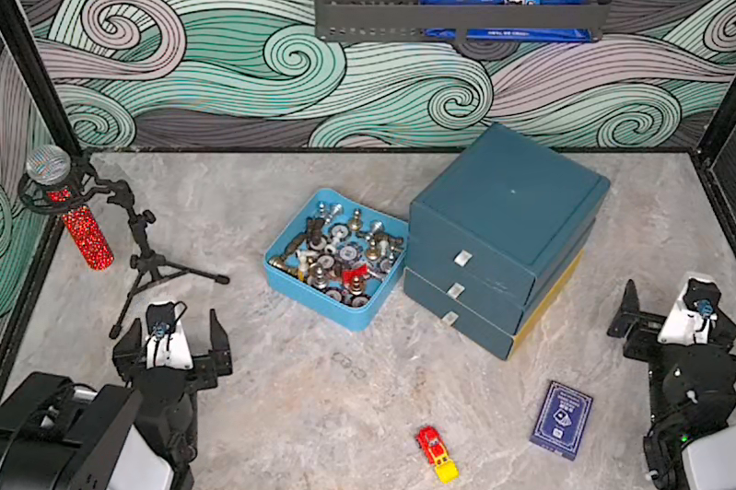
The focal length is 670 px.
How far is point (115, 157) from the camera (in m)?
1.24
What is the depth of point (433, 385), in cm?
94.4
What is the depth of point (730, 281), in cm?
106.0
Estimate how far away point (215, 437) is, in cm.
89.1
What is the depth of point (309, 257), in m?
1.07
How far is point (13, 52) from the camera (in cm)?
107.5
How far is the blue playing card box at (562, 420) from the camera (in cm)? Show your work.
Actual size ~ 9.2 cm
Edges: (552, 452), (571, 387)
Size in the image = sqrt((571 - 552)**2 + (452 - 387)**2) = 68 px
Depth = focal length * actual size / size in the image = 670 * 9.2 / 68 = 90.6 cm
